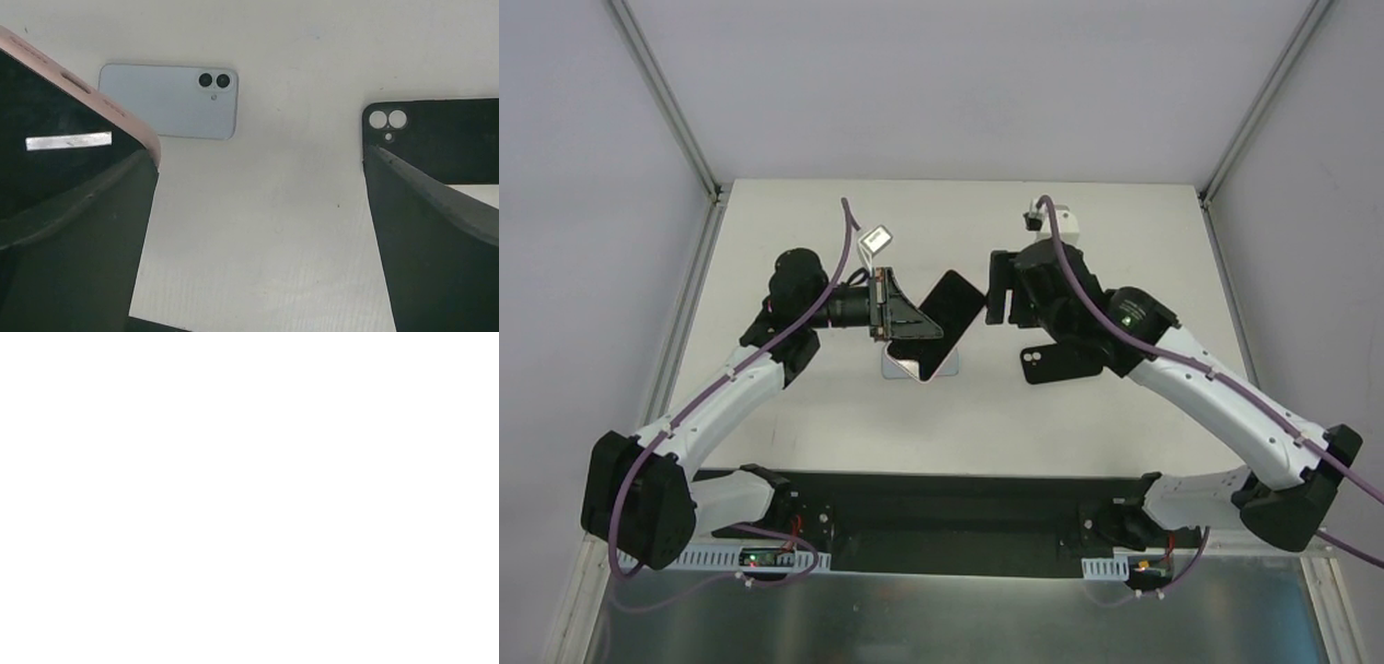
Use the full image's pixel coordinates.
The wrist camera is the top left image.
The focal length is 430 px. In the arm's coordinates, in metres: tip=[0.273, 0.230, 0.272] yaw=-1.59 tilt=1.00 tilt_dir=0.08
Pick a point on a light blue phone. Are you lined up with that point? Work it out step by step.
Light blue phone: at (169, 102)
Going straight down, the gripper lands at: (304, 156)
Gap right in the picture ~ -0.132 m
Gap up in the picture ~ 0.054 m
Picture right, in the arm's axes = (cos(yaw), sin(yaw)) = (cos(-1.59), sin(-1.59)) = (-0.019, -1.000)
Picture up, in the arm's axes = (-sin(yaw), cos(yaw)) = (1.000, -0.019)
Move = gap right * picture right + gap up * picture up = -0.132 * (-0.019, -1.000) + 0.054 * (1.000, -0.019) = (0.057, 0.131) m
Goal = tip + move = (0.273, 0.230) + (0.057, 0.131) = (0.330, 0.361) m
Distance to move = sqrt(0.057**2 + 0.131**2) = 0.143 m
Lined up (within 0.02 m)? 0.143 >= 0.02, so no
